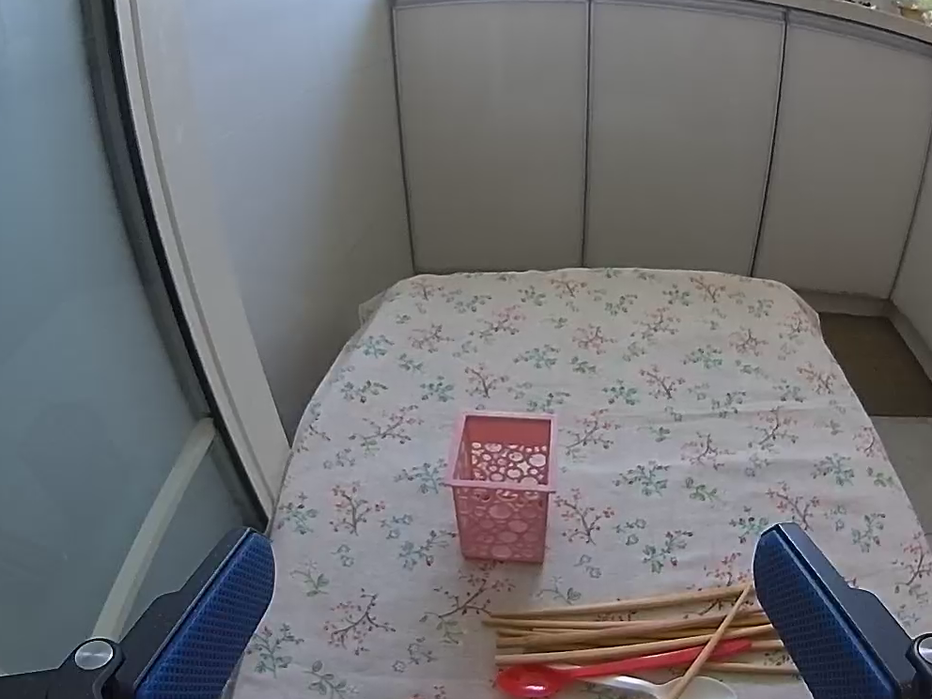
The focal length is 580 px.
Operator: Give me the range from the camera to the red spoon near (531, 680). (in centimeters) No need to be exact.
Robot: Approximately 36 centimeters
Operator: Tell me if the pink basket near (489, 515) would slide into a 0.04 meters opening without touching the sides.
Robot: No
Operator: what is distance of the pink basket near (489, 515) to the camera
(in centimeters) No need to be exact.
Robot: Approximately 42 centimeters
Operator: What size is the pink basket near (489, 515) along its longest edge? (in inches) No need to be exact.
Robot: Approximately 5 inches
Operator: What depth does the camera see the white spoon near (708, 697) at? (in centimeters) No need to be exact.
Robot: Approximately 35 centimeters
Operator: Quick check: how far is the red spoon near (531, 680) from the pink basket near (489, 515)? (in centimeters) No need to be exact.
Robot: Approximately 13 centimeters
